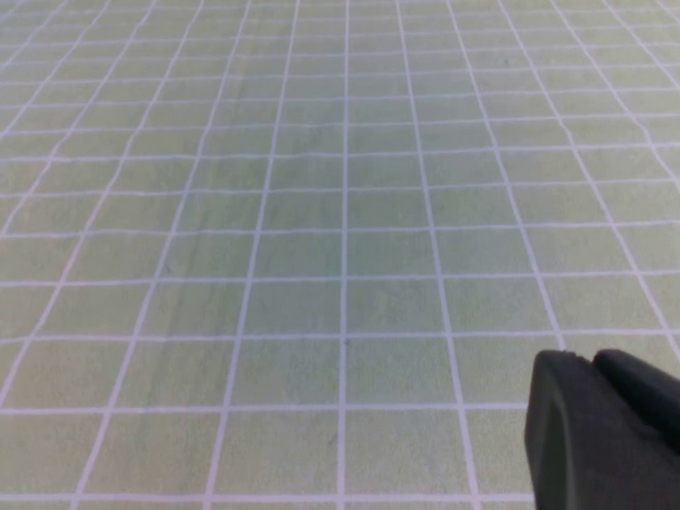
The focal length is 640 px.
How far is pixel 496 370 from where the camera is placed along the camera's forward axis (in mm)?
263

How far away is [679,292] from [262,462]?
0.199 meters

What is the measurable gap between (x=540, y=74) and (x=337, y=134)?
165 millimetres

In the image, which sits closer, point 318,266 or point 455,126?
point 318,266

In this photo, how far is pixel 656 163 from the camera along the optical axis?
1.225 feet

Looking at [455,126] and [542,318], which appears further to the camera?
[455,126]

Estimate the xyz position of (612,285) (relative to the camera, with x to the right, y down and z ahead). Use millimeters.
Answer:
(127, 10, 298)

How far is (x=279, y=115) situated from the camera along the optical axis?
44.1cm

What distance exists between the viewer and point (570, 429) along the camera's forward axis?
0.291 feet

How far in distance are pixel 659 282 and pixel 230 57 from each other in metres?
0.366

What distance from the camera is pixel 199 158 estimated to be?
1.316ft

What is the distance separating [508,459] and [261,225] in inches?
7.02

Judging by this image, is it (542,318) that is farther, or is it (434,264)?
(434,264)

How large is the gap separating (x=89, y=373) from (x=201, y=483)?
0.252ft

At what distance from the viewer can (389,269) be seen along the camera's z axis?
314 mm

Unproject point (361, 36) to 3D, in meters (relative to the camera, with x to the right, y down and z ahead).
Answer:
(0.021, -0.190, 0.540)

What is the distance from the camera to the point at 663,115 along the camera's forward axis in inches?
16.37

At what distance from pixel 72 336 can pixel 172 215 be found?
0.094m

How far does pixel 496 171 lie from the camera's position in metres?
0.375

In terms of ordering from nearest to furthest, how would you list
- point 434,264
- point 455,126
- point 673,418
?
1. point 673,418
2. point 434,264
3. point 455,126

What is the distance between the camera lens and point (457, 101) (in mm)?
444

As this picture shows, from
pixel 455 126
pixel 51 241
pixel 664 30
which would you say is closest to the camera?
pixel 51 241

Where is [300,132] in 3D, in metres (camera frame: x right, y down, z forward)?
(-0.024, -0.087, 0.423)
